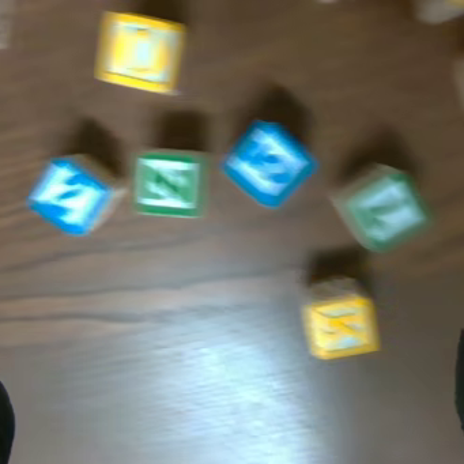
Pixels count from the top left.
1. Where, left or right, would the yellow block located at (340, 319) be in a left-right mirrored copy of the picture?
left
2. Taking x as the pixel column, increasing rightward, which object would argmax over x return: the yellow block located at (340, 319) or the blue block located at (268, 165)?
the yellow block
3. If a level laser beam moves upward across the image from its bottom, which of the yellow block located at (340, 319) or the blue block located at (268, 165) does it cross first?
the yellow block
